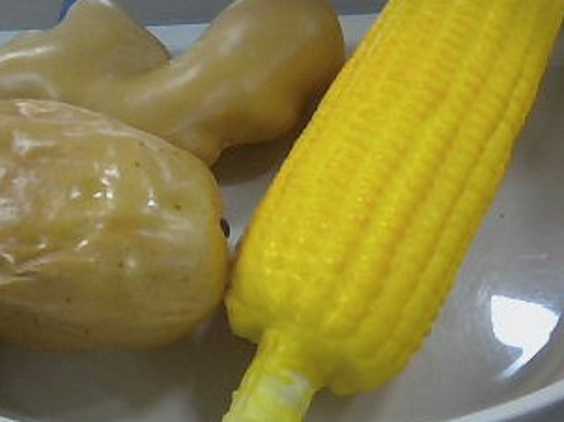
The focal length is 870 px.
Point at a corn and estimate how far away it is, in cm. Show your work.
Pixel: (363, 228)
Edges: (312, 119), (488, 206)
Apparent size = √((488 - 312)² + (206 - 119)²) = 196 px
Real size ≈ 4.9 cm
Depth = focal length × real size / apparent size = 870 × 4.9 / 196 = 21.8 cm
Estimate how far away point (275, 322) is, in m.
0.20
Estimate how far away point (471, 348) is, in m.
0.22
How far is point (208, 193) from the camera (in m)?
0.21
